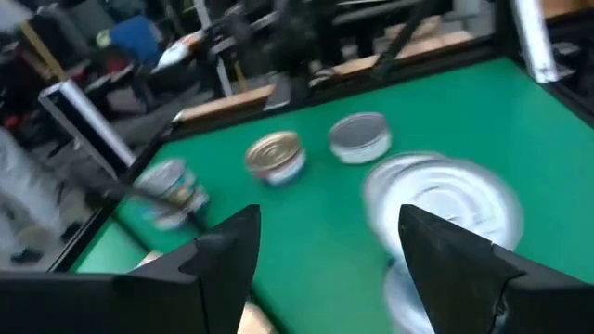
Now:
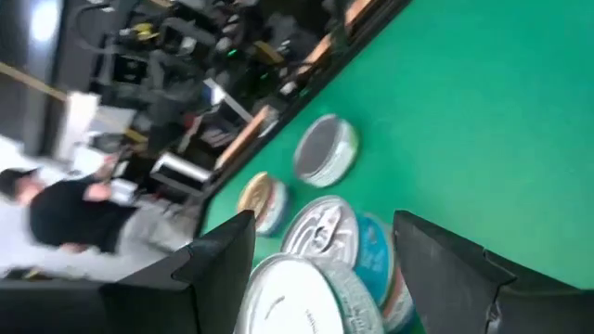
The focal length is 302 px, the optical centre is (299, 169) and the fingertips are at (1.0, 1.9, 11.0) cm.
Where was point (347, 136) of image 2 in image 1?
[390, 133]
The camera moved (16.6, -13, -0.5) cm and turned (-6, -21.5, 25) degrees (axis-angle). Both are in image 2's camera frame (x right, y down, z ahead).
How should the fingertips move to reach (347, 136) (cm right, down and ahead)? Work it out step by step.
In image 1: (390, 133)
Lens distortion: small
With the camera's turn undone = (390, 133) rotated by (6, 21.5, -25) degrees = (498, 18)
Shift in x = 498 - 347 = 151 px
Pixels from centre = 498 - 299 = 199 px
Depth = (focal length × move right - pixels from centre × move ahead) / shift = (302 × 16.6 - 199 × (-0.5)) / 151 = (5013.2 - (-99.5)) / 151 = 5112.7 / 151 = 33.9 cm
Right of the camera = (x - centre x) × depth / focal length = (347 - 299) × 33.9 / 302 = 5.4 cm
Down from the camera = (y - centre y) × depth / focal length = (136 - 169) × 33.9 / 302 = -3.7 cm
Offset = (right, down, depth) - fingertips = (5.4, -3.7, 33.9) - (1.0, 1.9, 11.0) = (4.4, -5.6, 22.9) cm
Between the fingers? no
